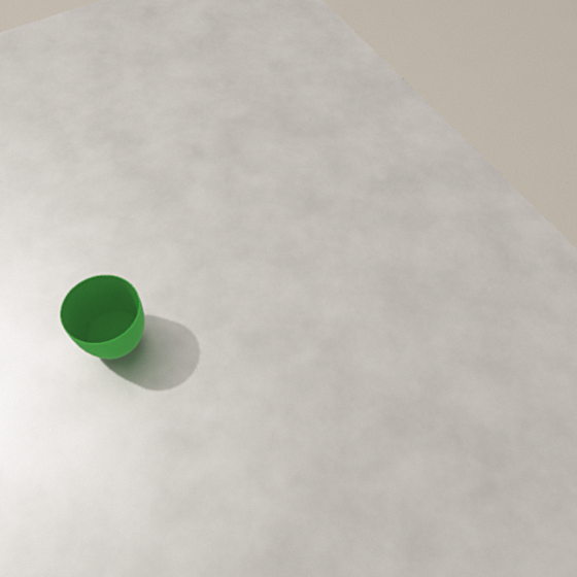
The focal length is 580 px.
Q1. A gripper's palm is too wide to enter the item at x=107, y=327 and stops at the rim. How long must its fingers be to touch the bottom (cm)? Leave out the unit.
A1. 6

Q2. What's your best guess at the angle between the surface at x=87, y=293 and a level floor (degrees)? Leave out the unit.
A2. 86

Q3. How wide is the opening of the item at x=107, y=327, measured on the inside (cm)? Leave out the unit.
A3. 8

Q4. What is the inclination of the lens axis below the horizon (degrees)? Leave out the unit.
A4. 60

